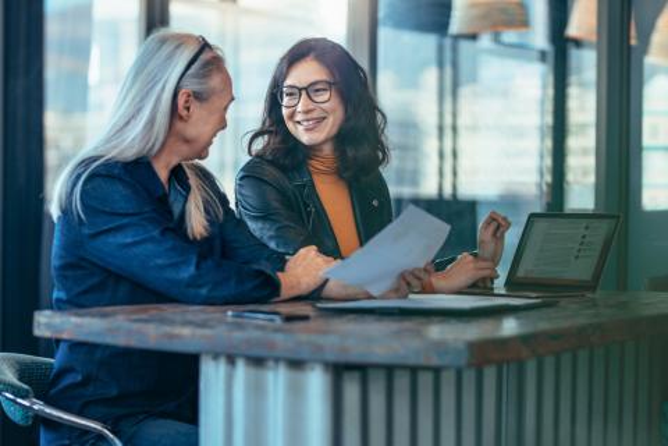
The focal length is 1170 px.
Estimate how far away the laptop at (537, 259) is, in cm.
283.8
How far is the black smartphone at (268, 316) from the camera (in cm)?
200.0
